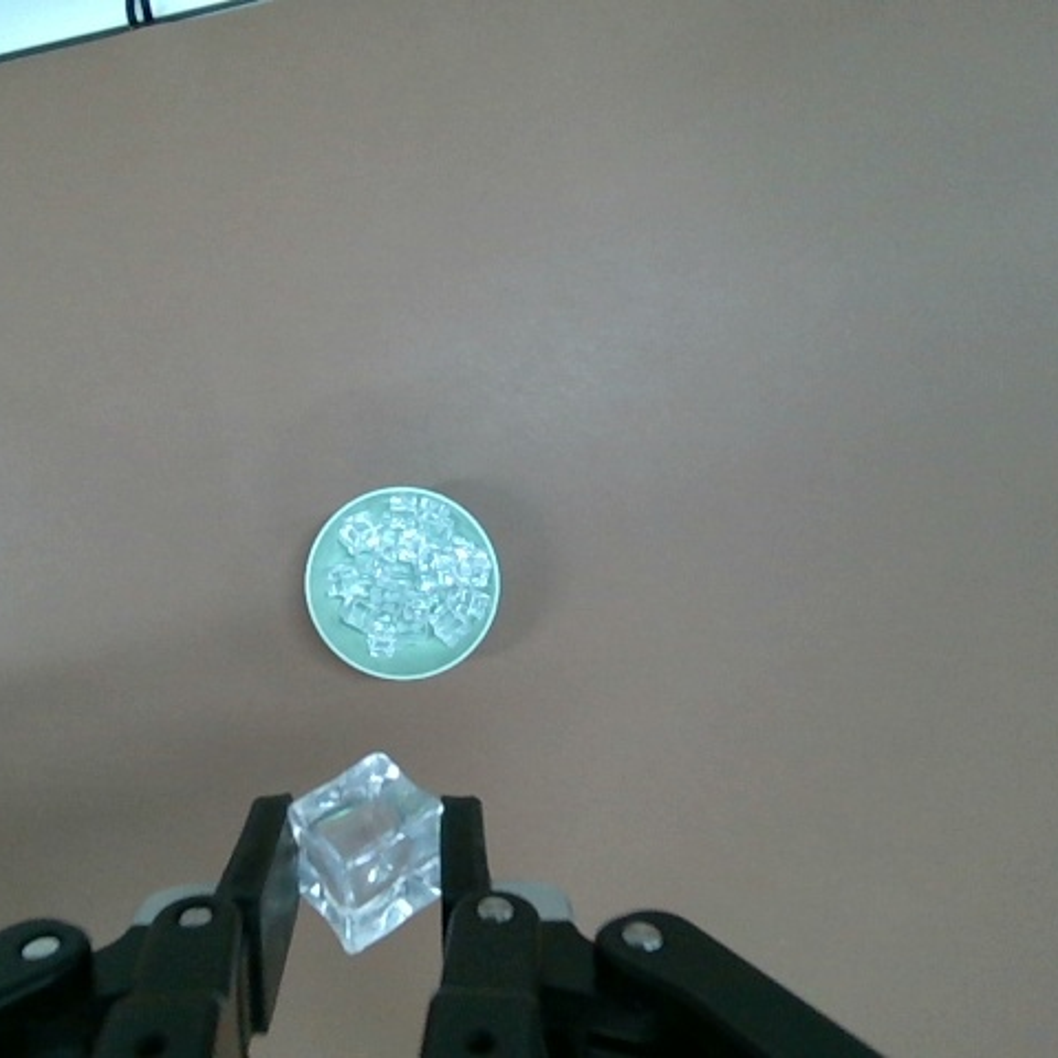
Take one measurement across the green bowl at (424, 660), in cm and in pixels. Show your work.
Actual span ≈ 13.7 cm
Edge pixels: (305, 584), (499, 584)
Span in pixels = 499 - 305 = 194 px
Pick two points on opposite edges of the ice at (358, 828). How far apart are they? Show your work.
Actual span ≈ 3.0 cm
Edge pixels: (328, 782), (415, 912)
Span in pixels = sqrt((415 - 328)^2 + (912 - 782)^2) = 156 px
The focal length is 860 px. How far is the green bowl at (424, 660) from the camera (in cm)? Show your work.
Distance from the camera = focal length * actual span / span in pixels = 860 * 13.7 / 194 = 60.7 cm
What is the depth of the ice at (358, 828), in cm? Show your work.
Distance from the camera = focal length * actual span / span in pixels = 860 * 3.0 / 156 = 16.5 cm
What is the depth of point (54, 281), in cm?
63.6
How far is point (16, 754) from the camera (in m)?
0.66
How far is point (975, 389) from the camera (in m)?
0.62
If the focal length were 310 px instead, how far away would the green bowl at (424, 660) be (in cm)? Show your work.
Distance from the camera = focal length * actual span / span in pixels = 310 * 13.7 / 194 = 21.9 cm
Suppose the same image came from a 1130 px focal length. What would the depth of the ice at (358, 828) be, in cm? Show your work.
Distance from the camera = focal length * actual span / span in pixels = 1130 * 3.0 / 156 = 21.7 cm
